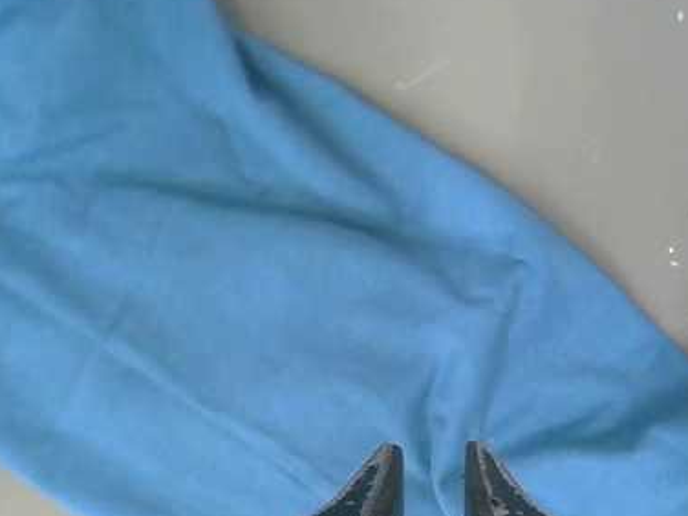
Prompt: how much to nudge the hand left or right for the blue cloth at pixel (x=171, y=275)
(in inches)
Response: Left by 4.1 inches.

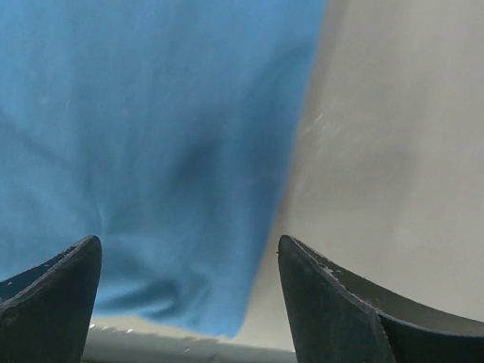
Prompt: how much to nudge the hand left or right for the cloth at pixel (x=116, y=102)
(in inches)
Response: Left by 1.1 inches.

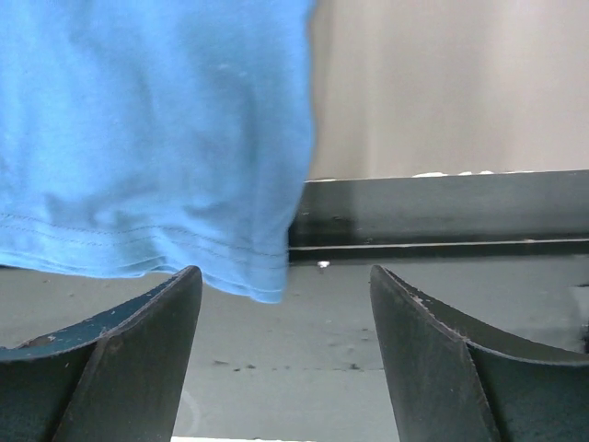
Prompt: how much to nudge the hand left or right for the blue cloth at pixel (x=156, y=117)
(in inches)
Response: Left by 2.3 inches.

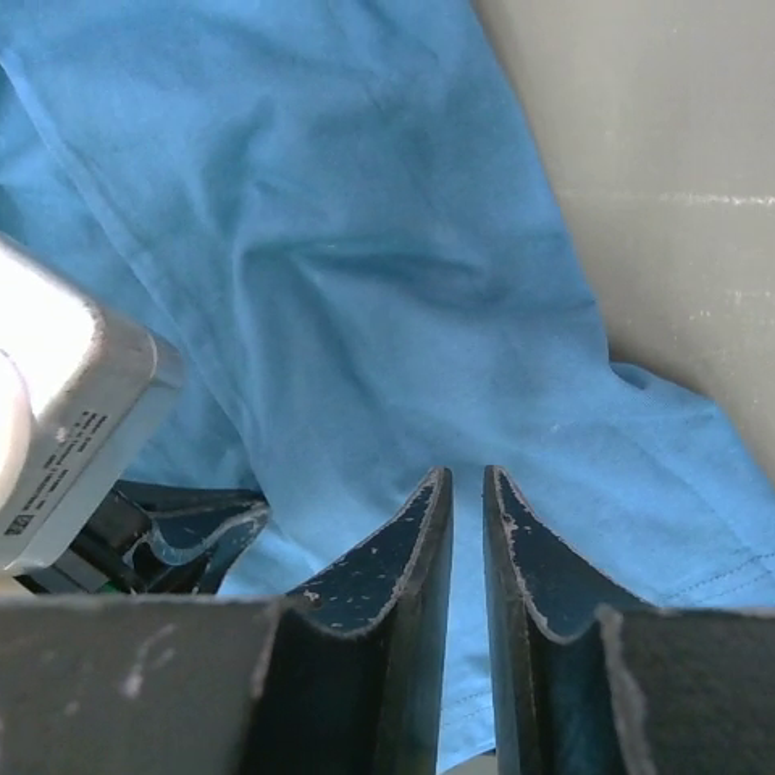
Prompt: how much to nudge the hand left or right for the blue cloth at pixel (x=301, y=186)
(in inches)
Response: Left by 2.1 inches.

